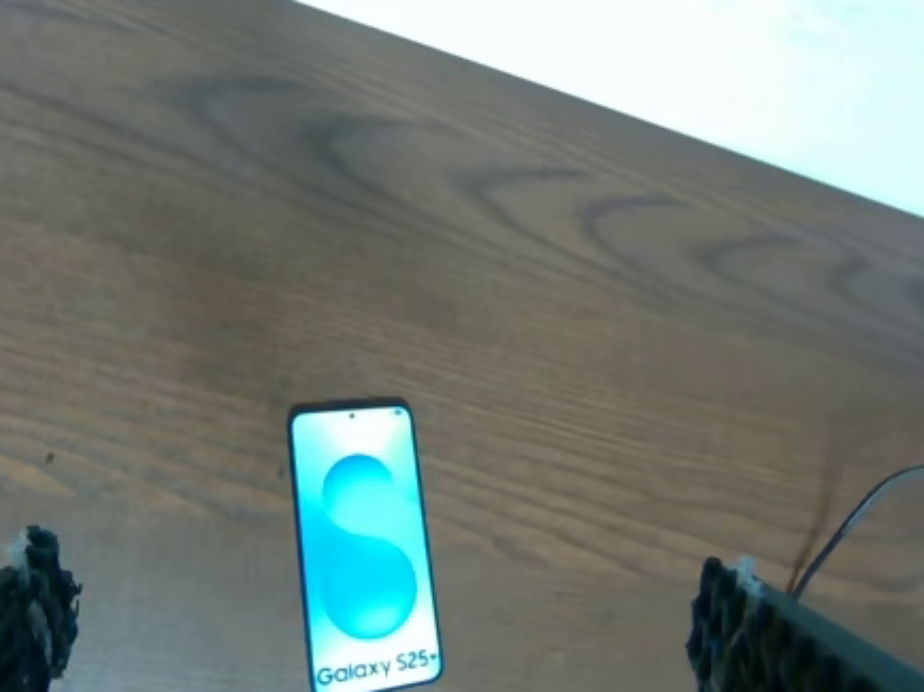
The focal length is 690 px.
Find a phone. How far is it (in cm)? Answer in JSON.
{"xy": [371, 616], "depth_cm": 38.3}
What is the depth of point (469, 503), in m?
0.426
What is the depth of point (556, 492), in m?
0.446
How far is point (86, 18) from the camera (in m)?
0.430
